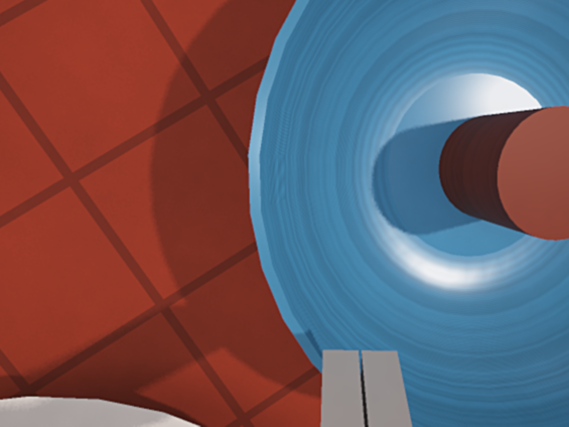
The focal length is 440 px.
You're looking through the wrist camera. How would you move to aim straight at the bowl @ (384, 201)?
0.5 in right / 0.8 in up
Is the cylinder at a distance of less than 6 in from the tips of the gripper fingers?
yes
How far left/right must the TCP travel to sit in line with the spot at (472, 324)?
2.0 in right
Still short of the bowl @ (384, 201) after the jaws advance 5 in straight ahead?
no
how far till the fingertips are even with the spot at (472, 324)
2.4 in
